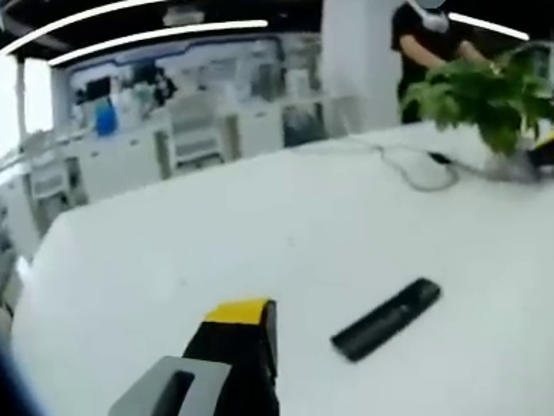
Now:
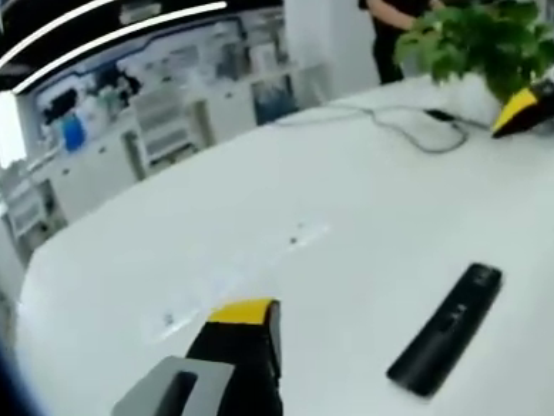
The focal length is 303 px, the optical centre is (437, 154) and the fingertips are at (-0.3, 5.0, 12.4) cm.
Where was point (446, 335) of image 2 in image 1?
[384, 323]
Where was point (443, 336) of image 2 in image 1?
[384, 323]
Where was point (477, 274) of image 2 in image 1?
[425, 287]
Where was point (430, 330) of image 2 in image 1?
[375, 317]
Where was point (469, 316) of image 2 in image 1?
[406, 314]
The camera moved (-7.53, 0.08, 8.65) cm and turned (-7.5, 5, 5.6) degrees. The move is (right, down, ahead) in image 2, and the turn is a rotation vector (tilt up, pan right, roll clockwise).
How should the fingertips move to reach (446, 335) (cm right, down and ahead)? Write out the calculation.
Same point in image 1: (384, 323)
Lens distortion: too large to triangulate
Estimated depth ≈ 21.7 cm
Right of the camera ≈ 0.8 cm
Down from the camera ≈ 14.9 cm
From the fingertips = (right, down, depth) − fingertips = (0.8, 14.9, 21.7) − (-0.3, 5.0, 12.4) = (1.1, 9.9, 9.3) cm
Between the fingers? no
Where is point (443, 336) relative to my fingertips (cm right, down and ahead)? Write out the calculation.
Same point in image 1: (384, 323)
Lens distortion: too large to triangulate
Estimated depth ≈ 21.6 cm
Right of the camera ≈ 0.5 cm
Down from the camera ≈ 15.0 cm
From the fingertips = (right, down, depth) − fingertips = (0.5, 15.0, 21.6) − (-0.3, 5.0, 12.4) = (0.8, 10.0, 9.2) cm
Between the fingers? no
